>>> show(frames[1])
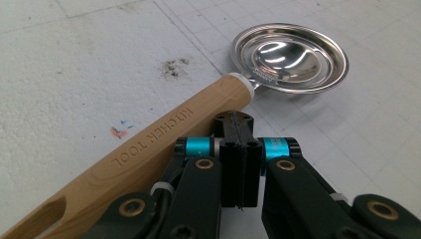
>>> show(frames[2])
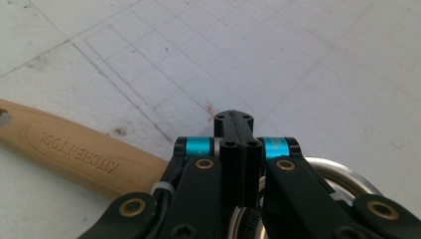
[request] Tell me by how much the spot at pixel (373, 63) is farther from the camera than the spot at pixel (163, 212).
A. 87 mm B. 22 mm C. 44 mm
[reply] A
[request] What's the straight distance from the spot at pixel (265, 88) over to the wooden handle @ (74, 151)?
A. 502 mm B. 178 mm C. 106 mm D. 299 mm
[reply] C
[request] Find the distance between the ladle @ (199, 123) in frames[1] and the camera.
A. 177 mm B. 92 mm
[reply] B
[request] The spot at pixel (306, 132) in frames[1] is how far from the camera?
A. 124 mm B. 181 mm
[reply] A
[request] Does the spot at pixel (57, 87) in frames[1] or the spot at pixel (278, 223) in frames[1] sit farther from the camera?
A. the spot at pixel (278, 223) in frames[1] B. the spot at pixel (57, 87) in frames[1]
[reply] B
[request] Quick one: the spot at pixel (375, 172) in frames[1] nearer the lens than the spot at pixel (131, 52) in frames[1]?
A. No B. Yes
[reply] B
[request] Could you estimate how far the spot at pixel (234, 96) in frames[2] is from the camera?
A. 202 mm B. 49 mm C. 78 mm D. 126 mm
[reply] D
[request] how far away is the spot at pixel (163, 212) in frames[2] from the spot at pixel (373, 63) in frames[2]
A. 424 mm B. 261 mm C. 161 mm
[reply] C
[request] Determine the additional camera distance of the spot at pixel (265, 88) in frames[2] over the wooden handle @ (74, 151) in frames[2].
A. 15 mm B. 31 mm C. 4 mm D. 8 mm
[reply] B
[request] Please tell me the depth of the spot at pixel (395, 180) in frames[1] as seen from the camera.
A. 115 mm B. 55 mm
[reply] A
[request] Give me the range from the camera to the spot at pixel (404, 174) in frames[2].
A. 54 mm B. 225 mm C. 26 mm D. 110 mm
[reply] D
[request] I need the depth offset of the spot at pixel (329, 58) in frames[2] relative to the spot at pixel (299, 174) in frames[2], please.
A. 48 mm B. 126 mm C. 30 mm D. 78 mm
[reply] D
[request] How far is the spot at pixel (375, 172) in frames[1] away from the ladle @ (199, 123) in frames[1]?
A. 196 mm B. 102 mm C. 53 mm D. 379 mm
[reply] B
